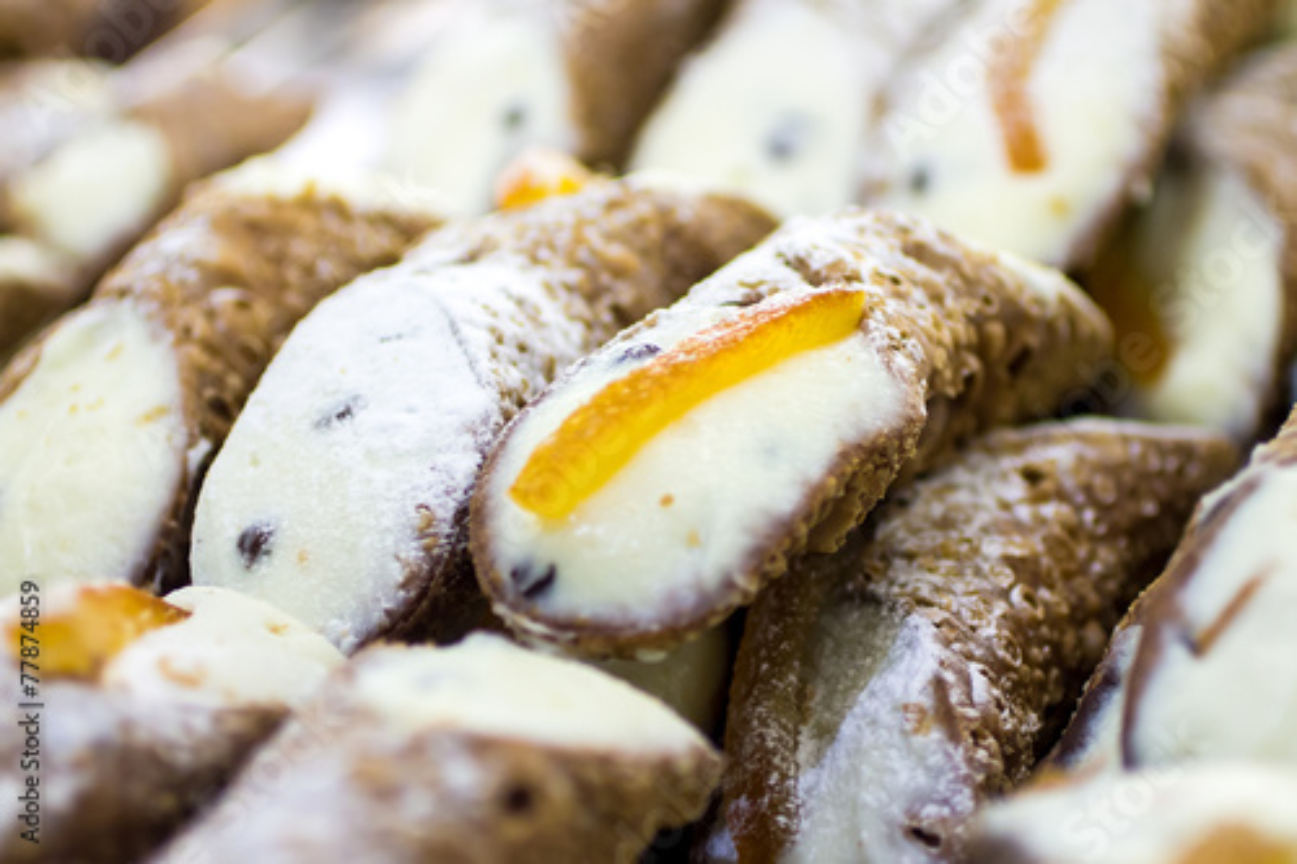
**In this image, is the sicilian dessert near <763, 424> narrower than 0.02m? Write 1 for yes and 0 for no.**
0

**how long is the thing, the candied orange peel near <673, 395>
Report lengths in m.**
Around 0.058m, longest side.

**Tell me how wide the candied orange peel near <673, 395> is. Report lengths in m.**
Maybe 0.009m.

